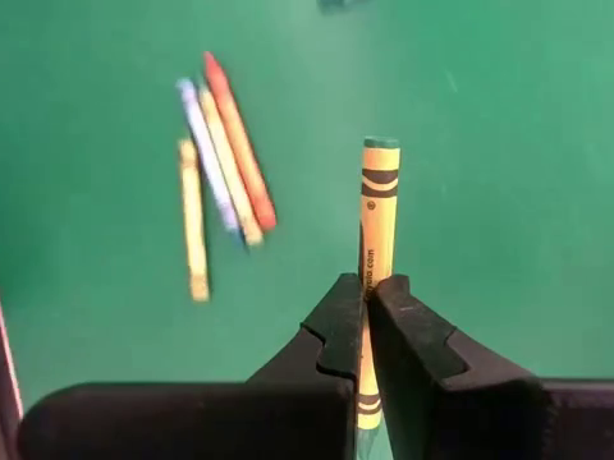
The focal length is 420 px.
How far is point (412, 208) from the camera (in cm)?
19.9
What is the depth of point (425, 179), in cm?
19.8
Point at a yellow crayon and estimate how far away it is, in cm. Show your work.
Position in the image: (189, 174)
Endpoints: (186, 139), (200, 301)
Apparent span = √((200 - 186)² + (301 - 139)²) = 163 px
True span ≈ 8.3 cm
Distance from the camera = focal length × true span / apparent span = 420 × 8.3 / 163 = 21.4 cm
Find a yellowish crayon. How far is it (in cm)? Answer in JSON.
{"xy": [380, 155], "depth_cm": 9.4}
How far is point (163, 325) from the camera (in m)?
0.22
